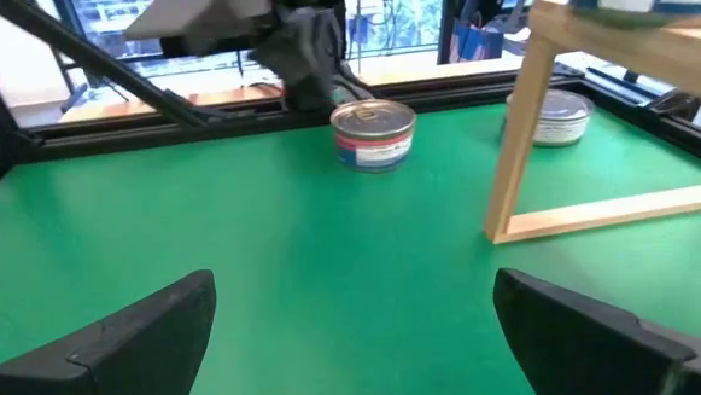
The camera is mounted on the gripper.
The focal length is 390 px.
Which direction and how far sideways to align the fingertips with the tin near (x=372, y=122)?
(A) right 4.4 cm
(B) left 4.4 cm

(A) right 4.4 cm

